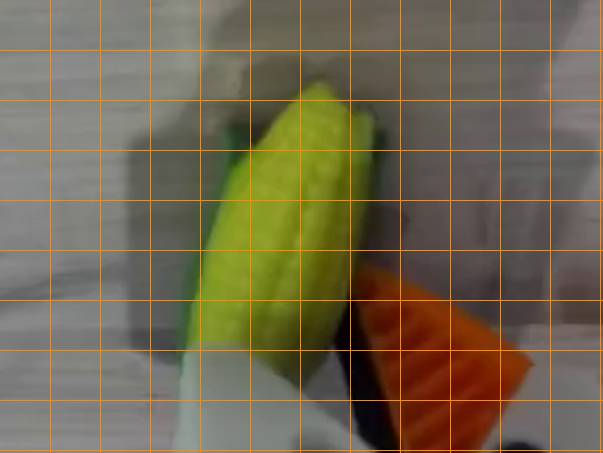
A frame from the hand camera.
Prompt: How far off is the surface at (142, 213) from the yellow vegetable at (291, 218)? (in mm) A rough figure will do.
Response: 37 mm.

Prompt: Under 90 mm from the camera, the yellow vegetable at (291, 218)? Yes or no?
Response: No.

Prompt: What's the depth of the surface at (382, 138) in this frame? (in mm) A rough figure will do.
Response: 189 mm.

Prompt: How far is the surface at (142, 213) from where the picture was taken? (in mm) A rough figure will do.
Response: 189 mm.

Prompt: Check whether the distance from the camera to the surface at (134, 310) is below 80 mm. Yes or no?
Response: No.

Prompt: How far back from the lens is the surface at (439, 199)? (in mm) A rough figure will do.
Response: 200 mm.

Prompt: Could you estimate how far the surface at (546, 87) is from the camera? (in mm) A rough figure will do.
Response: 191 mm.

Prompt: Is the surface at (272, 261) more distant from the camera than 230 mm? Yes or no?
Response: No.

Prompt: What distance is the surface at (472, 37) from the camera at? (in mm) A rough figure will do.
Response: 182 mm.

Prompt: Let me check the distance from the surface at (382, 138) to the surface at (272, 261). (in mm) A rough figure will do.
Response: 38 mm.

